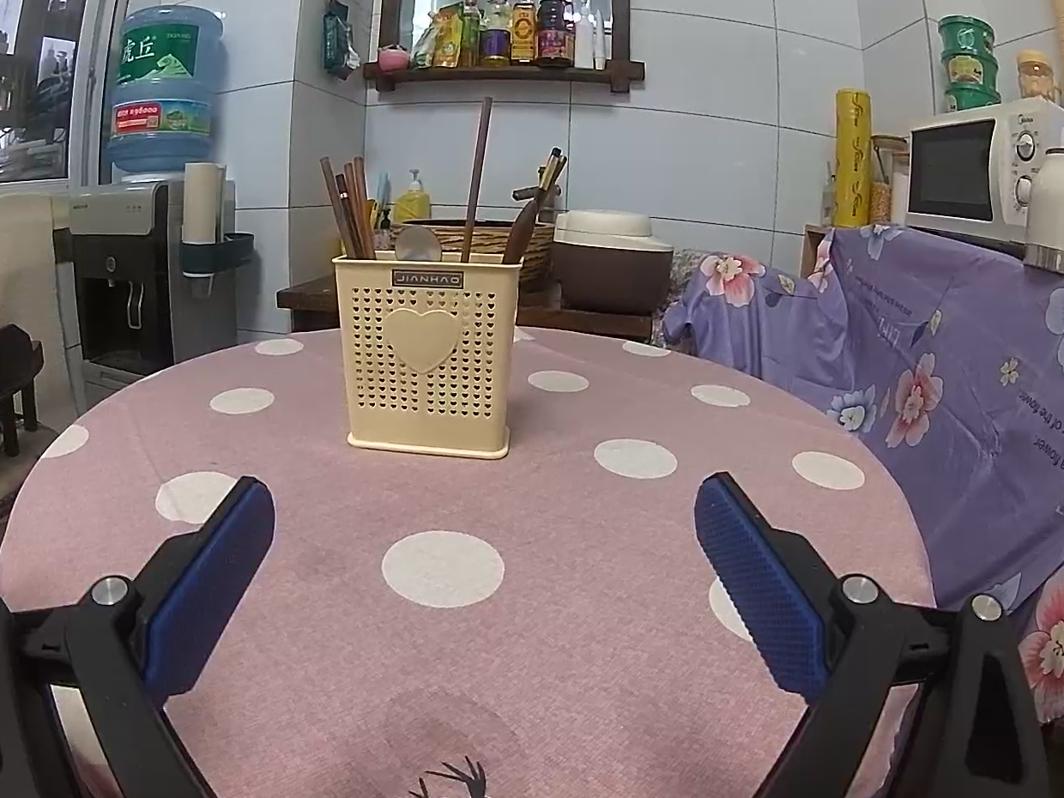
The estimated width of the cream perforated utensil holder is 5.1 inches.
The round desk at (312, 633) sits 8.6 inches from the camera.
The z-distance from the camera to the metal spoon is 16.0 inches.
